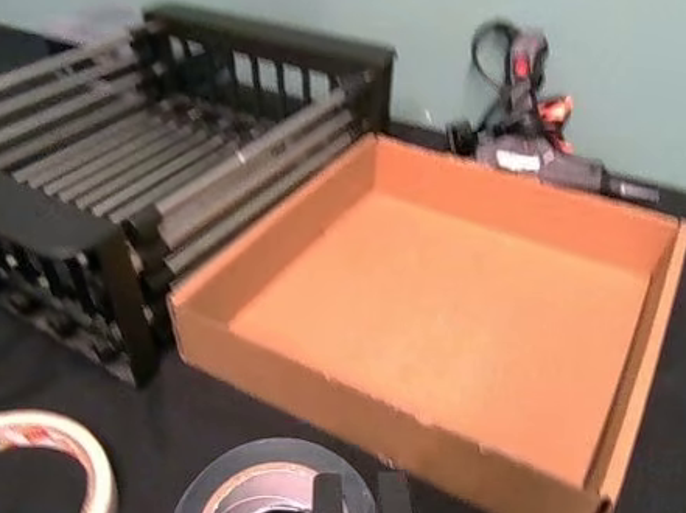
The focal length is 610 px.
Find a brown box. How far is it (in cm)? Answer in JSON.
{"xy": [461, 317], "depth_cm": 33.1}
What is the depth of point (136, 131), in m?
0.476
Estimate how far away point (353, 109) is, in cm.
38.9
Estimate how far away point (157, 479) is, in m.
0.255
